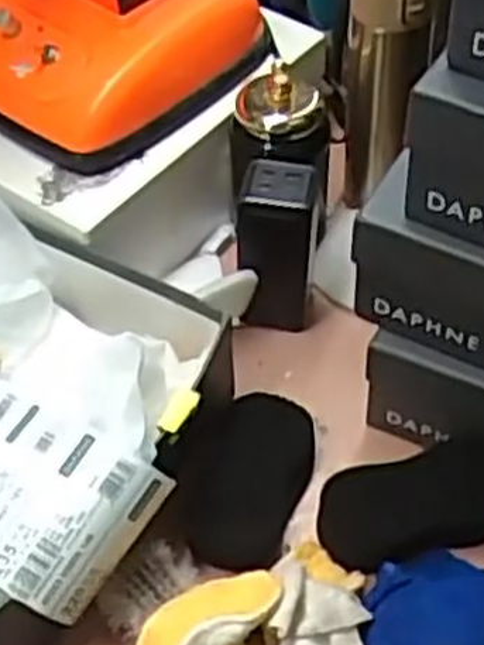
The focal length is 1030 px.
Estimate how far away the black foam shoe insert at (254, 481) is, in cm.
71.7
